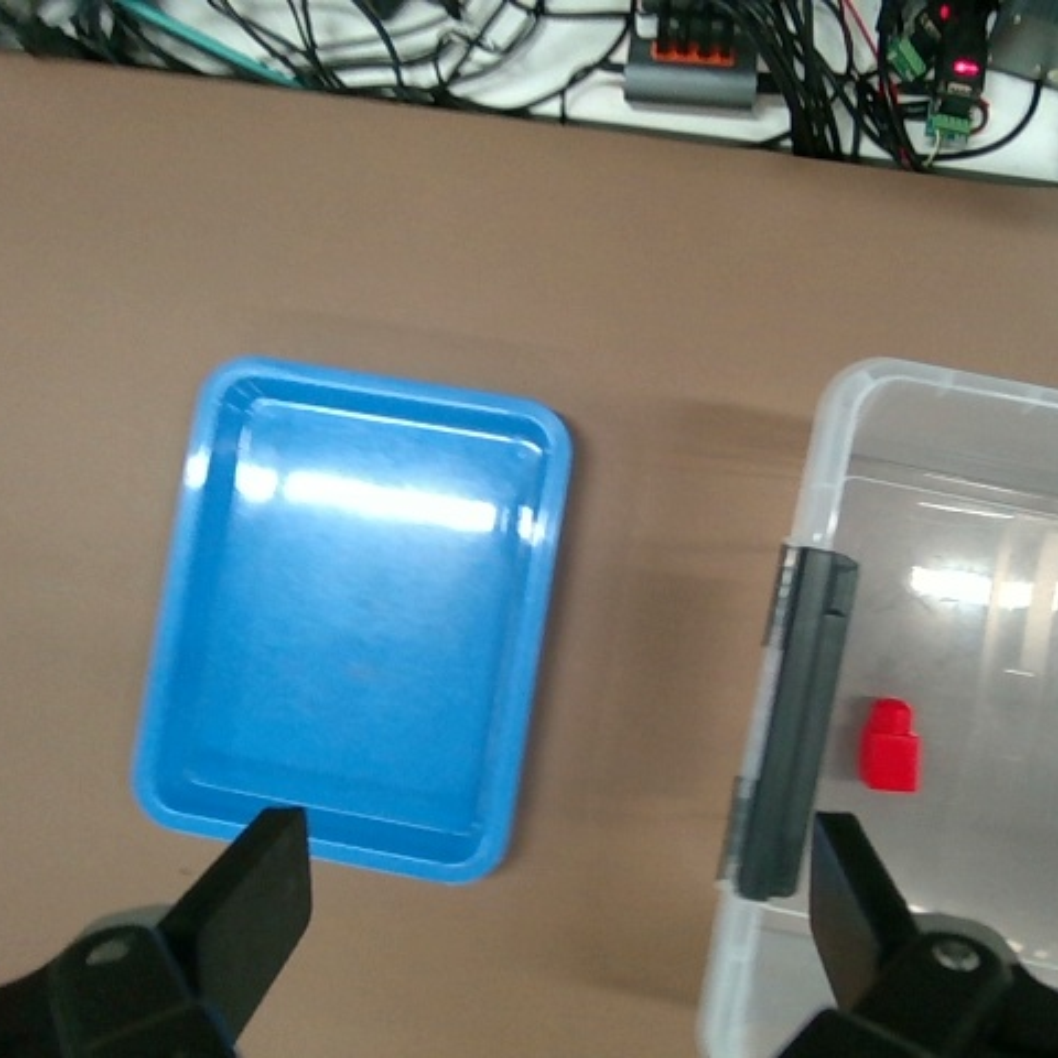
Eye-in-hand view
In a per-half count of items, which half's total, left or right, does the blue tray at (x=358, y=583) add to?
=> Left.
If the box at (x=1015, y=519) were shoved to the left across the picture, would it head toward the edge or the middle?
=> The middle.
